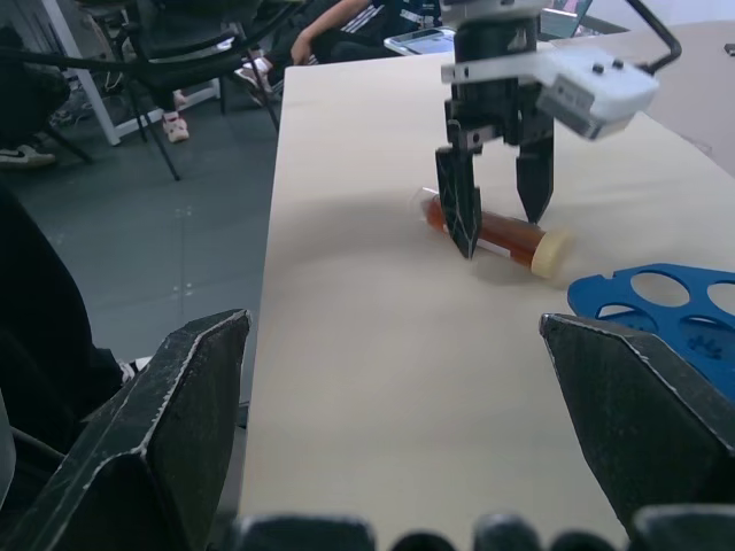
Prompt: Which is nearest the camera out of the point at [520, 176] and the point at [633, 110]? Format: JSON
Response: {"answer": "point at [633, 110]"}

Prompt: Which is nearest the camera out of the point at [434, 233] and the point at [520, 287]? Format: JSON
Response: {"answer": "point at [520, 287]"}

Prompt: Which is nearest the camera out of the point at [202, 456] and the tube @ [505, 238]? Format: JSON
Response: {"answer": "point at [202, 456]"}

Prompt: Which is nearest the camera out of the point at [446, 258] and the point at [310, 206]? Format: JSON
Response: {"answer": "point at [446, 258]"}

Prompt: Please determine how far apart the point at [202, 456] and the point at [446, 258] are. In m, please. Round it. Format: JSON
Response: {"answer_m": 0.27}

